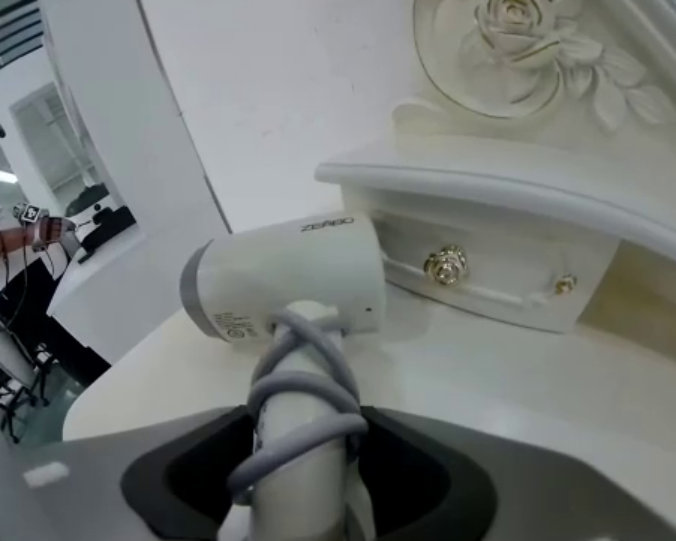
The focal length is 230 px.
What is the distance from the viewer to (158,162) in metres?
0.486

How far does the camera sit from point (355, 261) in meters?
0.103

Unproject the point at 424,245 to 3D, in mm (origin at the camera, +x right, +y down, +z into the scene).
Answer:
(51, -15, 132)

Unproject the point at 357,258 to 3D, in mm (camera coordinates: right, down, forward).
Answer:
(9, -6, 104)

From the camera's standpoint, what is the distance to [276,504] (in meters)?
0.052

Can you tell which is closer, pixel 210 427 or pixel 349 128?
pixel 210 427

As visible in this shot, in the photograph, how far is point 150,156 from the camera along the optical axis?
0.465 meters

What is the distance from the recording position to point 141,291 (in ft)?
1.780

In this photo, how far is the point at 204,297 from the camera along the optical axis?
0.344 ft

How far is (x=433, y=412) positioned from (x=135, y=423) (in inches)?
7.30

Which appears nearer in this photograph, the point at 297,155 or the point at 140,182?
the point at 297,155

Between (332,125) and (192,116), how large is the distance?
0.457 metres

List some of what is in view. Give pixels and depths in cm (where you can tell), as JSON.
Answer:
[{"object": "small drawer", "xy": [484, 274], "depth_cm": 12.0}, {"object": "white hair dryer", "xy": [285, 280], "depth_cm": 10.2}, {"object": "white dressing table", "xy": [547, 376]}]

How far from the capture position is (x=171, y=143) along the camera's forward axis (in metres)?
0.500

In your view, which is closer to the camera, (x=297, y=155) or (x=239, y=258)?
(x=239, y=258)

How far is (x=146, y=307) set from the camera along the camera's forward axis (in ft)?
1.857

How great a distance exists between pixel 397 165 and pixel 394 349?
0.106m

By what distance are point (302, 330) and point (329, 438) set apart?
45 millimetres
